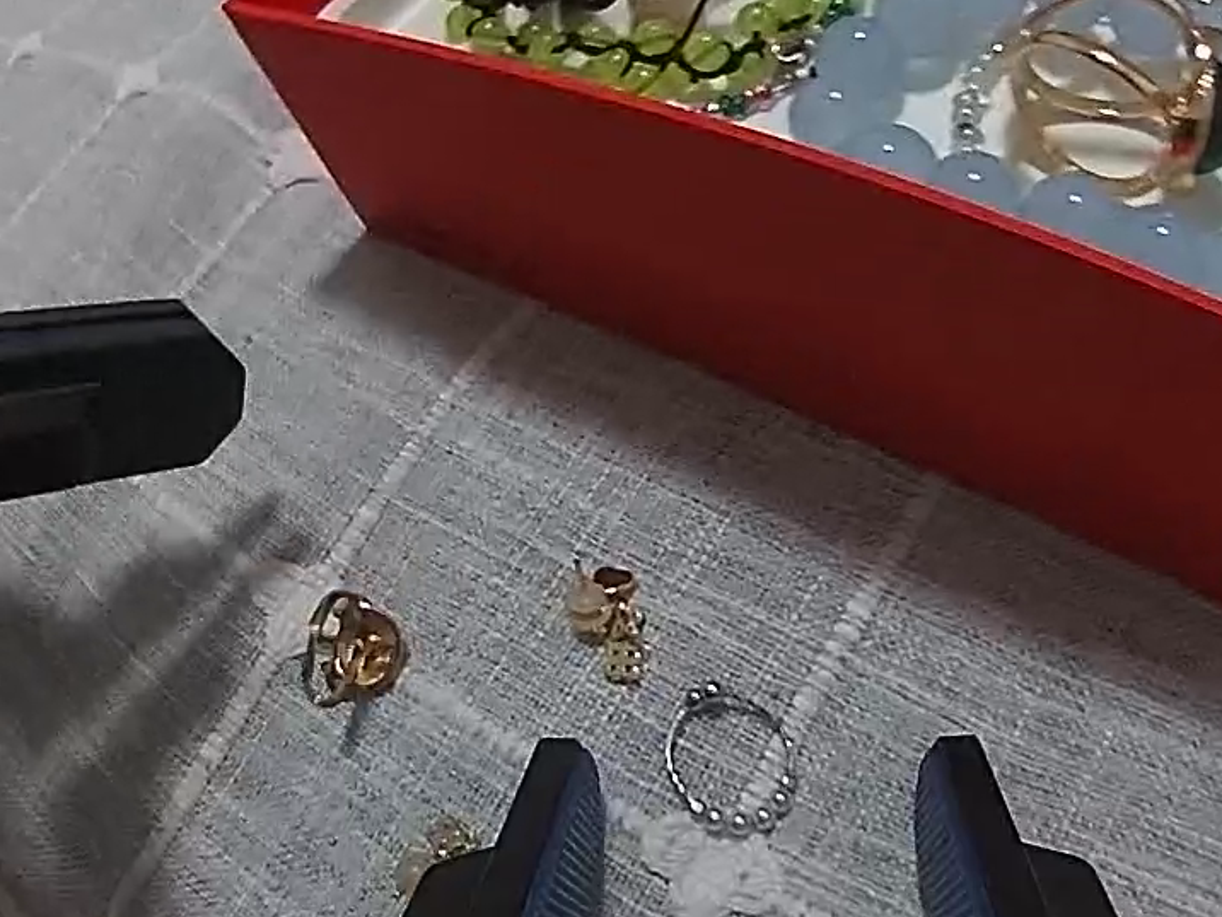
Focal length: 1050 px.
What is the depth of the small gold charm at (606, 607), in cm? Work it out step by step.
True span ≈ 1.5 cm
Edges: (606, 566), (606, 680)
Apparent span = 680 − 566 = 114 px
Distance from the camera = focal length × true span ÷ apparent span = 1050 × 1.5 ÷ 114 = 13.8 cm
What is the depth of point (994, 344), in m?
0.107
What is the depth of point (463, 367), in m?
0.160
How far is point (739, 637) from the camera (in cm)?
13.4
